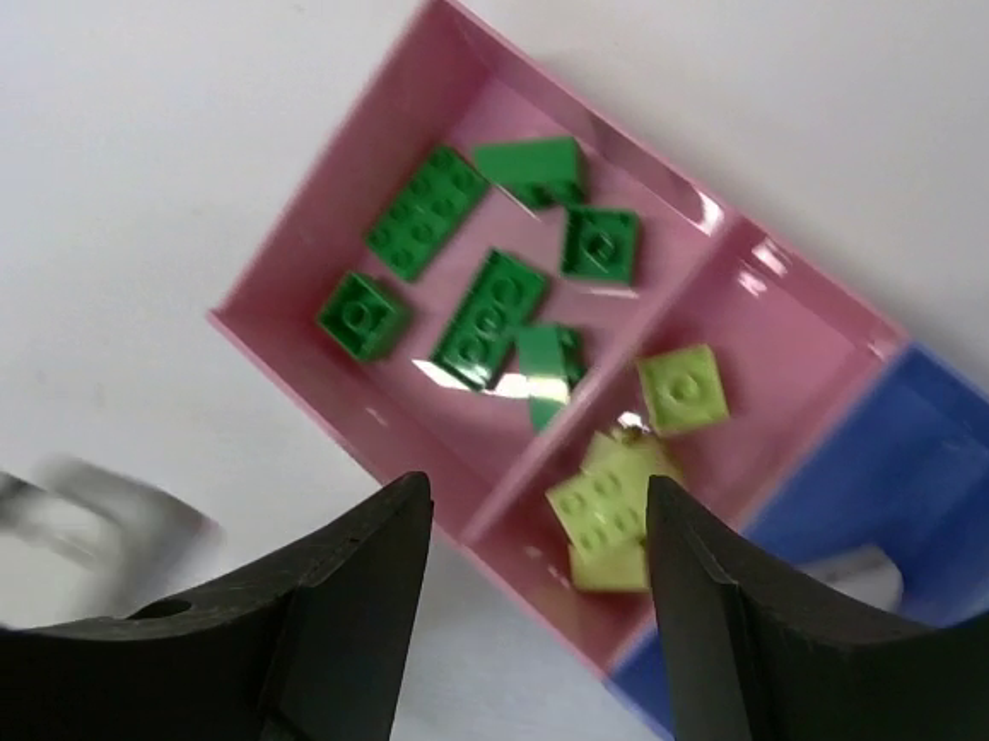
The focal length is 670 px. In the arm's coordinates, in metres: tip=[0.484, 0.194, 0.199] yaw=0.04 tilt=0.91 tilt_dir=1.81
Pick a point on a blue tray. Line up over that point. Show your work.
Blue tray: at (957, 478)
Spot straight below the gripper: (622, 459)
Offset right in the image ≈ 0.136 m
Offset up in the image ≈ -0.008 m
Image right, in the arm's axes = (cos(yaw), sin(yaw)) = (cos(0.04), sin(0.04)) = (0.999, 0.040)
Image up, in the arm's axes = (-sin(yaw), cos(yaw)) = (-0.040, 0.999)
Move = offset right · image right + offset up · image up = 0.136 · (0.999, 0.040) + (-0.008) · (-0.040, 0.999) = (0.136, -0.003) m
Target = tip + move = (0.484, 0.194) + (0.136, -0.003) = (0.620, 0.191) m
Distance to move = √(0.136² + (-0.003)²) = 0.136 m
Lined up before moving (within 0.02 m)? 0.136 ≥ 0.02, so no
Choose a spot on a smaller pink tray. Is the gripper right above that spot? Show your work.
Smaller pink tray: at (786, 342)
Spot straight below the gripper: (622, 459)
Offset right in the image ≈ 0.066 m
Offset up in the image ≈ 0.051 m
Image right, in the arm's axes = (cos(yaw), sin(yaw)) = (cos(0.04), sin(0.04)) = (0.999, 0.040)
Image up, in the arm's axes = (-sin(yaw), cos(yaw)) = (-0.040, 0.999)
Move = offset right · image right + offset up · image up = 0.066 · (0.999, 0.040) + 0.051 · (-0.040, 0.999) = (0.064, 0.054) m
Target = tip + move = (0.484, 0.194) + (0.064, 0.054) = (0.548, 0.248) m
Distance to move = √(0.064² + 0.054²) = 0.084 m
Lined up (within 0.02 m)? 0.084 ≥ 0.02, so no
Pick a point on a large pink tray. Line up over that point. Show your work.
Large pink tray: at (402, 139)
Spot straight below the gripper: (622, 459)
Offset right in the image ≈ -0.103 m
Offset up in the image ≈ 0.144 m
Image right, in the arm's axes = (cos(yaw), sin(yaw)) = (cos(0.04), sin(0.04)) = (0.999, 0.040)
Image up, in the arm's axes = (-sin(yaw), cos(yaw)) = (-0.040, 0.999)
Move = offset right · image right + offset up · image up = -0.103 · (0.999, 0.040) + 0.144 · (-0.040, 0.999) = (-0.109, 0.140) m
Target = tip + move = (0.484, 0.194) + (-0.109, 0.140) = (0.375, 0.334) m
Distance to move = √((-0.109)² + 0.140²) = 0.177 m
Lined up before moving (within 0.02 m)? 0.177 ≥ 0.02, so no
